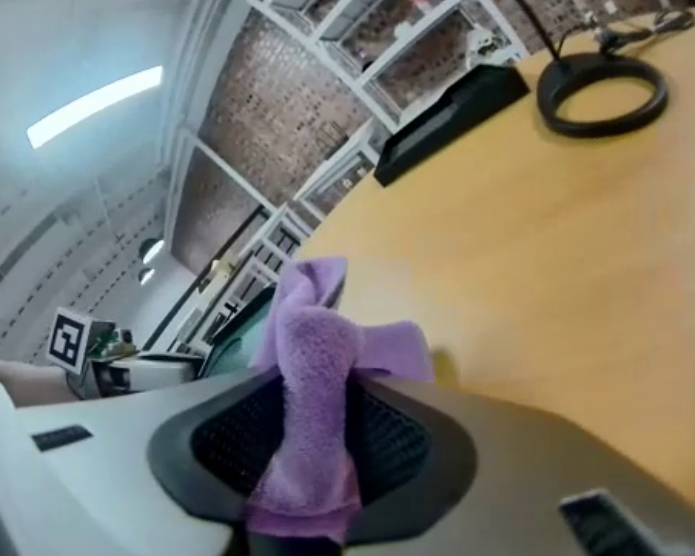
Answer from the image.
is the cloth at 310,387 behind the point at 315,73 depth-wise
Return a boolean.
false

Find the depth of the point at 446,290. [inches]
roughly 7.4 inches

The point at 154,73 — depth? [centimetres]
roughly 110.1 centimetres

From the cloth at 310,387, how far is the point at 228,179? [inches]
roughly 150.7 inches

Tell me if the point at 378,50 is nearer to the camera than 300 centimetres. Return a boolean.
true

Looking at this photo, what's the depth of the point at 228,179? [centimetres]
roughly 309.1 centimetres

